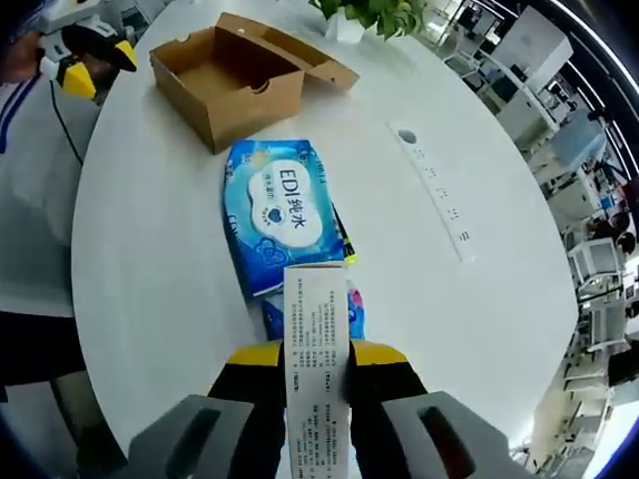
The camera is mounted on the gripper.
**Question:** Which one is more in the foreground, pixel (385, 187) or pixel (140, 344)?
**Answer:** pixel (140, 344)

**Question:** Is pixel (331, 245) nearer to the camera than pixel (445, 176), or the other way round?
**Answer:** pixel (331, 245)

**Question:** what's the real distance pixel (173, 193) to pixel (233, 248)
Answer in inches.
**Answer:** 4.6 inches

**Question:** depth from camera for pixel (233, 248)
Answer in inches.
**Answer:** 10.1 inches

**Question:** Find which of pixel (306, 95) and pixel (173, 193) lies farther from the camera.
**Answer:** pixel (306, 95)

